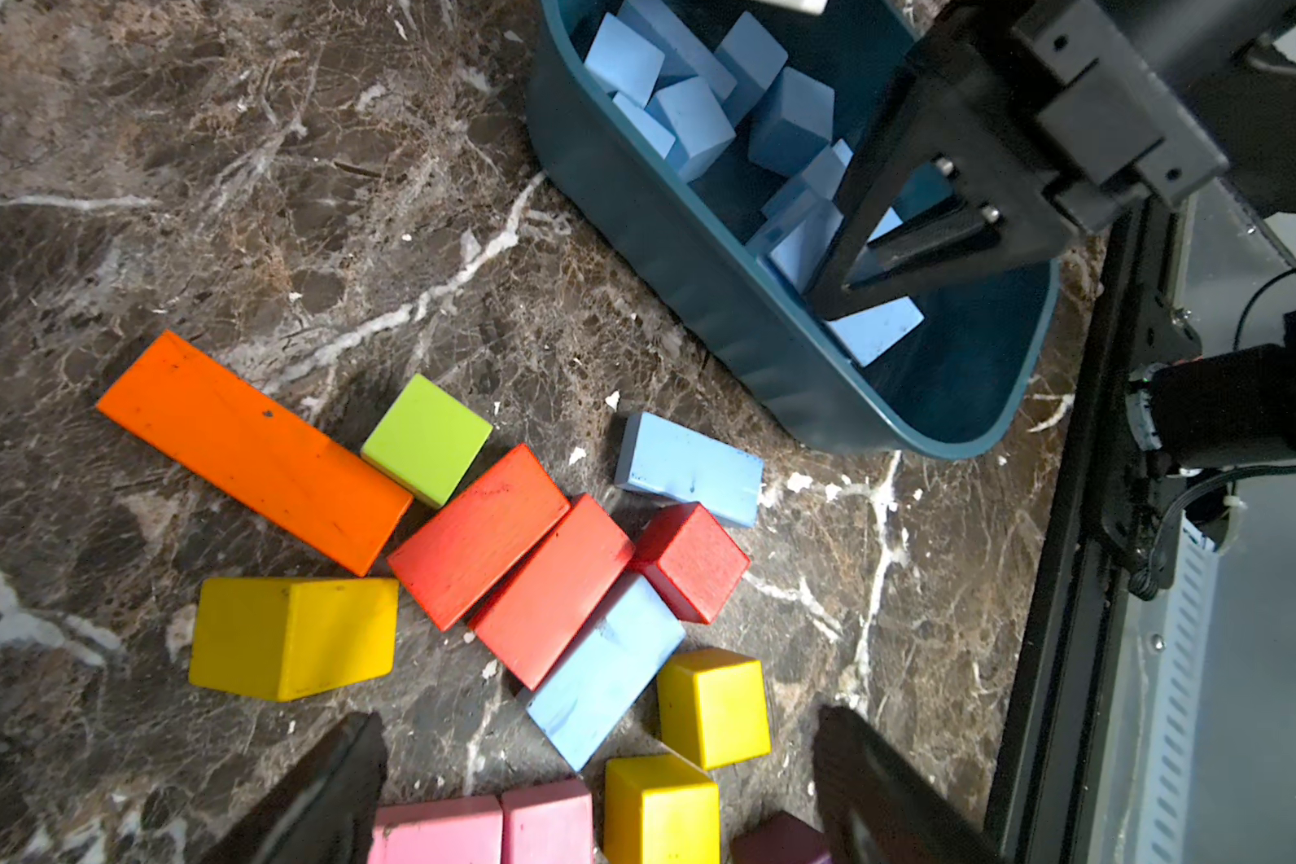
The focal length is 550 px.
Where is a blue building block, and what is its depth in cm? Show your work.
Position in the image: (623, 647)
Endpoints: (572, 643), (638, 696)
Apparent size = sqrt((638 - 572)^2 + (696 - 643)^2) = 85 px
True size: about 3.1 cm
Distance from the camera = focal length * true size / apparent size = 550 * 3.1 / 85 = 20.1 cm
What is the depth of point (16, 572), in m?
0.15
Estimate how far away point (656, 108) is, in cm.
23.4
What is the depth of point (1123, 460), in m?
0.34
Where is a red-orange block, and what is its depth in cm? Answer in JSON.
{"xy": [177, 400], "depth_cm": 16.3}
